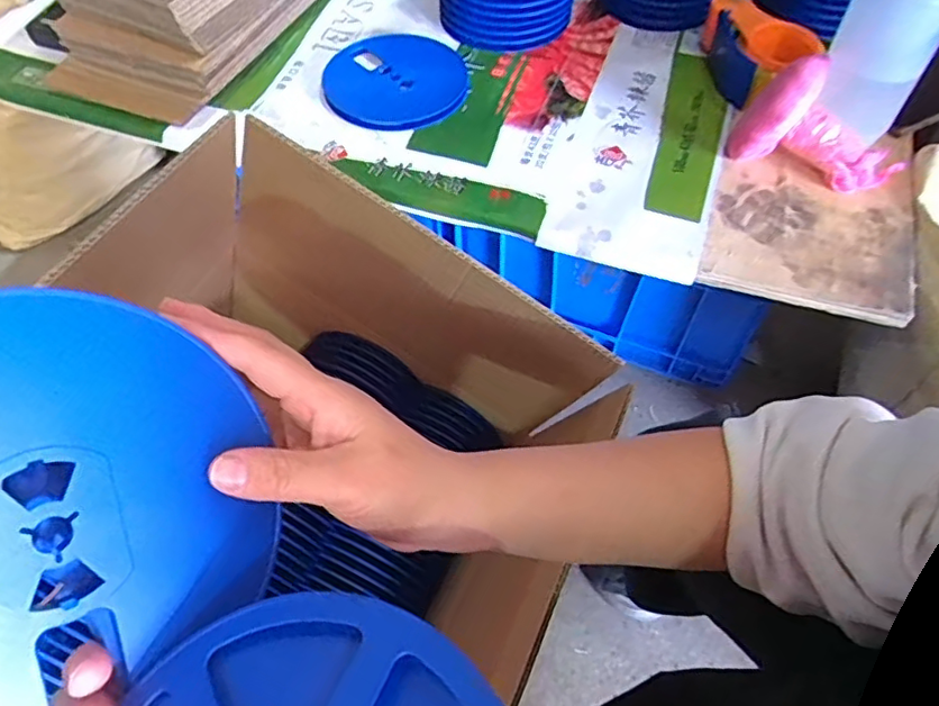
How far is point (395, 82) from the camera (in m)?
0.789
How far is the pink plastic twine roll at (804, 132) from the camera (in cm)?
67.7
